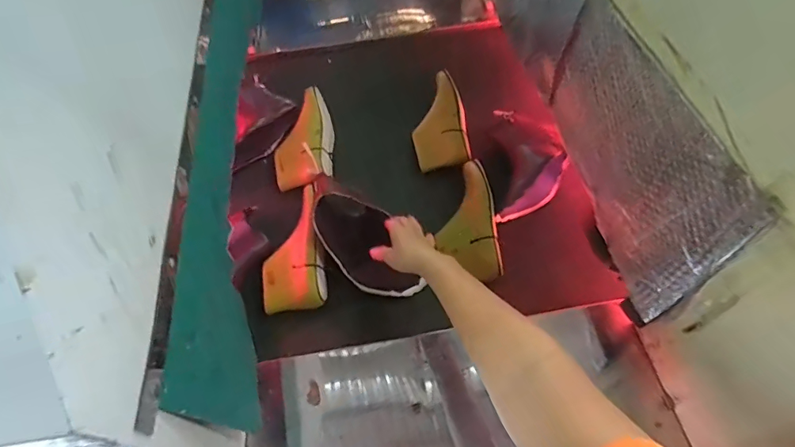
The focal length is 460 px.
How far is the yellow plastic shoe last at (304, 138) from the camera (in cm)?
93.6
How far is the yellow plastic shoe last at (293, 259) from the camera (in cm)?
80.1
